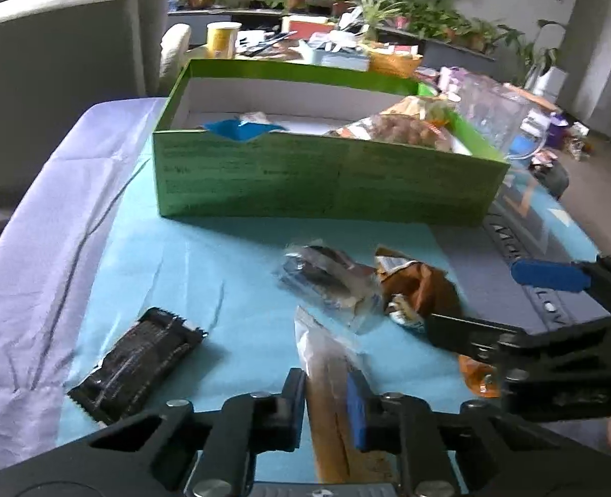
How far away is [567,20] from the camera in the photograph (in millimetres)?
2391

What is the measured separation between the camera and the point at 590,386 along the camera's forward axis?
9.8cm

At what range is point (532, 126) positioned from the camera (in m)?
0.780

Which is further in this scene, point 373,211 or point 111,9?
point 111,9

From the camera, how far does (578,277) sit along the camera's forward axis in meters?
0.192

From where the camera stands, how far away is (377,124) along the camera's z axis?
30.0 cm

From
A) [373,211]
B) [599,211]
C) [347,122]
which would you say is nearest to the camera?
[373,211]

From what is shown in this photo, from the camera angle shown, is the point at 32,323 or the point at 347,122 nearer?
the point at 32,323

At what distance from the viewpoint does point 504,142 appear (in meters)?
0.386

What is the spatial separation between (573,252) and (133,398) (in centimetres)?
40.2

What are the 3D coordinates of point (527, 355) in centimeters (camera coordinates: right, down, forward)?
(8.6, 3.9, 12.4)

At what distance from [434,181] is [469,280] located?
0.261ft

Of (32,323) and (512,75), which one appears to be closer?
(32,323)

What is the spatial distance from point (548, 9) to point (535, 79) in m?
0.732

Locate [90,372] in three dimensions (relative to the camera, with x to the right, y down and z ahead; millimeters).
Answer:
(-111, 60, 163)

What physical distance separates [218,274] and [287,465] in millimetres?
123

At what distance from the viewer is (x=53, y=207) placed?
25.7 cm

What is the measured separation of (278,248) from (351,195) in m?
0.069

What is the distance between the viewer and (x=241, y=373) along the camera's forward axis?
0.591 ft

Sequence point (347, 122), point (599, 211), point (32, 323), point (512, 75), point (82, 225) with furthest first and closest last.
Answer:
1. point (512, 75)
2. point (599, 211)
3. point (347, 122)
4. point (82, 225)
5. point (32, 323)

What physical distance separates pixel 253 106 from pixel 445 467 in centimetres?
42.1

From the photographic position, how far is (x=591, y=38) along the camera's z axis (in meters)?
2.720

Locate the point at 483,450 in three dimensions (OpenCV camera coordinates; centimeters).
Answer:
(3.8, 4.3, 6.7)
